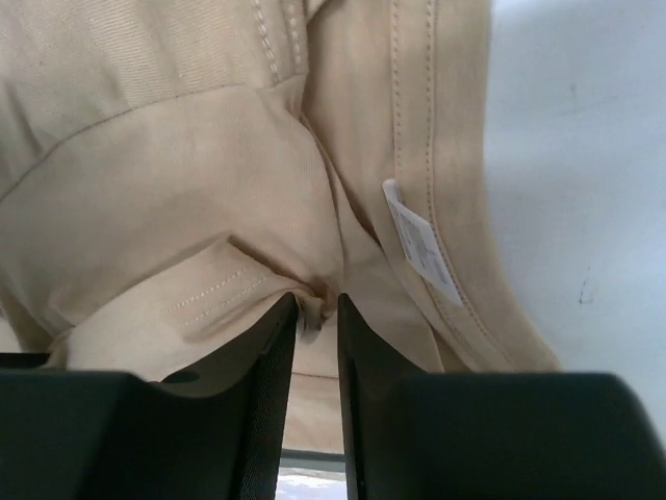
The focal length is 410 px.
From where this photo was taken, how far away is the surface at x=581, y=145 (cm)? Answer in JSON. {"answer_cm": 10.8}
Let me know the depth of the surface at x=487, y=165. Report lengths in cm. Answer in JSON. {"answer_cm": 11.8}
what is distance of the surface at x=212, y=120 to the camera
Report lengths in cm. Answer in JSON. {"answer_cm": 12.6}
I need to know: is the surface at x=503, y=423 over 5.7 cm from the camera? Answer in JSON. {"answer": false}
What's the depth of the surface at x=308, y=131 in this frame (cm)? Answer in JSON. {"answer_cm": 12.1}
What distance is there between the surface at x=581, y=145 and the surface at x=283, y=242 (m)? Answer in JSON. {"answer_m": 0.096}
